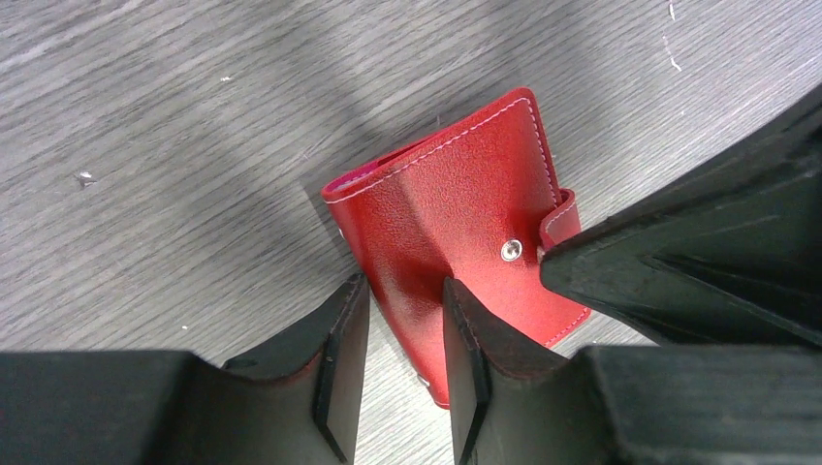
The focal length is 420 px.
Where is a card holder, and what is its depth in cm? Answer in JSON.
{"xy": [455, 208], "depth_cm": 13.7}
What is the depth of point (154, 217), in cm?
11.9
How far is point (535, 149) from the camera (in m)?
0.141
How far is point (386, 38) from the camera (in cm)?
12.6
